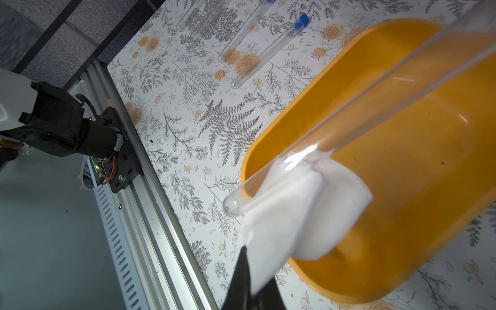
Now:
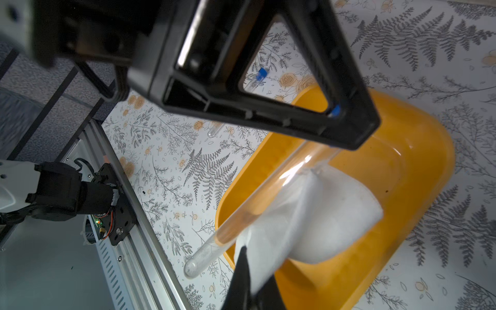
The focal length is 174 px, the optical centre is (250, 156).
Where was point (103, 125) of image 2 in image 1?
[109, 67]
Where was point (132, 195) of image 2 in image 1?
[137, 143]
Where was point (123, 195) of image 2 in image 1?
[127, 142]
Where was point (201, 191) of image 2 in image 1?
[218, 145]
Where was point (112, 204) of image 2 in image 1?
[115, 149]
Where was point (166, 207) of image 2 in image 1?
[176, 158]
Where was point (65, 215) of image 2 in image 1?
[63, 148]
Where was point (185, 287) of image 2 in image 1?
[192, 243]
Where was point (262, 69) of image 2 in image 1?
[302, 17]
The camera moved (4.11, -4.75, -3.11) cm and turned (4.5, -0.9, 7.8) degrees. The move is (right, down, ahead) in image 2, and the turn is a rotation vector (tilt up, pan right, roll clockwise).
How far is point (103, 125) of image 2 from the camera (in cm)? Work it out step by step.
Match in image 1: (109, 67)
Lens distortion: small, but non-square pixels can throw off triangulation
Estimated depth ≈ 51.7 cm
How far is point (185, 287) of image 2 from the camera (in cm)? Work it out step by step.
Match in image 1: (192, 243)
Lens distortion: small, but non-square pixels can throw off triangulation
Estimated depth ≈ 28.3 cm
